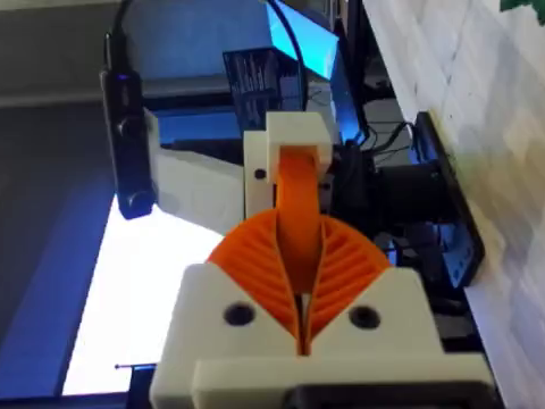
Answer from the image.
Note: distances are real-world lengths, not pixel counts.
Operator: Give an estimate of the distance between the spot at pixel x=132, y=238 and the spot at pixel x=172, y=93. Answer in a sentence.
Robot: The vector from the spot at pixel x=132, y=238 to the spot at pixel x=172, y=93 has a length of 0.99 metres.
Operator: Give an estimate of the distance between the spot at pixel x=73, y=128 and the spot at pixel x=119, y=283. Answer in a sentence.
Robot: The vector from the spot at pixel x=73, y=128 to the spot at pixel x=119, y=283 has a length of 1.27 metres.
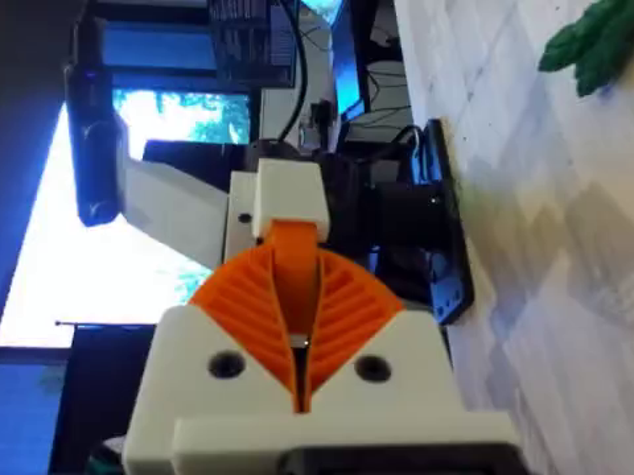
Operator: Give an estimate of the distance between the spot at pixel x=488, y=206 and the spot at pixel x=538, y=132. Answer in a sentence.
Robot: The vector from the spot at pixel x=488, y=206 to the spot at pixel x=538, y=132 has a length of 0.08 metres.
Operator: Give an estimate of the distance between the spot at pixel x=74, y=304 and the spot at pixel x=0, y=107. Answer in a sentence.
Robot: The vector from the spot at pixel x=74, y=304 to the spot at pixel x=0, y=107 has a length of 1.21 metres.
